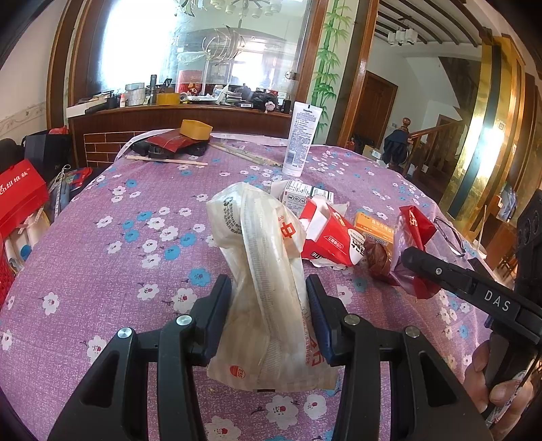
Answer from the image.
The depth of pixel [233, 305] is 9.8 cm.
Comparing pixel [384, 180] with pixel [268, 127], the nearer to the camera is pixel [384, 180].
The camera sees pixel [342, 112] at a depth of 87.0 cm.
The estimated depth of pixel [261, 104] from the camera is 74.5 cm.
